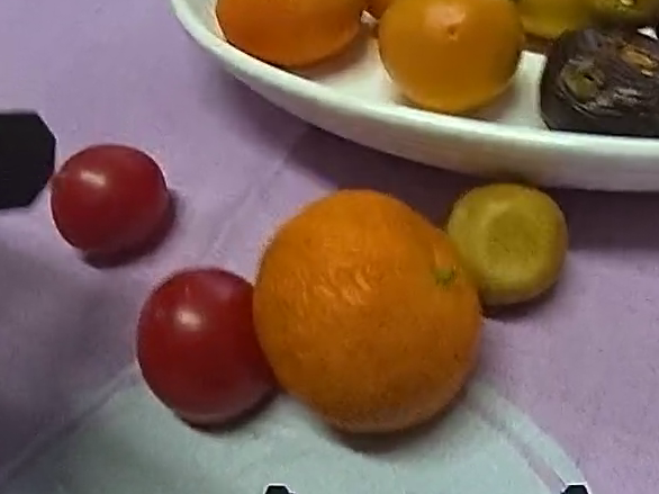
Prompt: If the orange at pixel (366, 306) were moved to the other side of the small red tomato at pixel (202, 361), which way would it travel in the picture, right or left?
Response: Left.

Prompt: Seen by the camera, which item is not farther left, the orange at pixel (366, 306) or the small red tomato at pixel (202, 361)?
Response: The orange.

